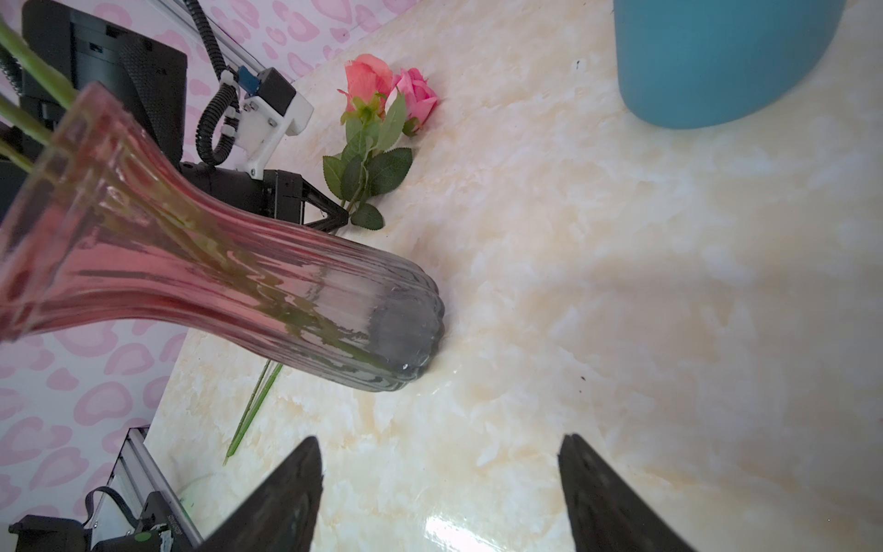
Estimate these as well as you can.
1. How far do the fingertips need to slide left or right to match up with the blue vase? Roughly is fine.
Just about 14 centimetres to the right.
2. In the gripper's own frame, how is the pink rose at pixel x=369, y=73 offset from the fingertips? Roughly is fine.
Move 8 centimetres to the left, 12 centimetres up and 37 centimetres forward.
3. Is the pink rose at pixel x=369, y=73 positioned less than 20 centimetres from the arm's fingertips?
No
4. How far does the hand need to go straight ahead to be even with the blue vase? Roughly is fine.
12 centimetres or so.
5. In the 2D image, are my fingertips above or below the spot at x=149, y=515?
The fingertips appear above the spot at x=149, y=515 in the 2D image.
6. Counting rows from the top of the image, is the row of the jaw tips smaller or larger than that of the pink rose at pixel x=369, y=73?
The row number is larger for the jaw tips.
